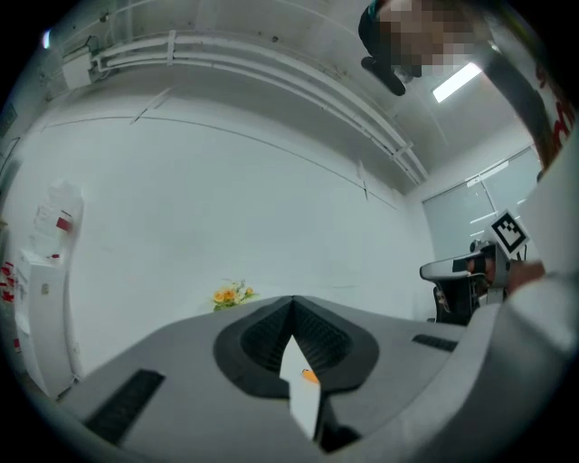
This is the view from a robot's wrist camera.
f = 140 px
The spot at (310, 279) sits 30 inches from the camera.
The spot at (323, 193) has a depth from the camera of 40 inches.
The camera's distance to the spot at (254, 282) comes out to 25 inches.
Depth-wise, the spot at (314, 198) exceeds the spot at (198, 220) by 14 inches.
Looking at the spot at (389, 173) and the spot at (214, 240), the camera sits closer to the spot at (214, 240).
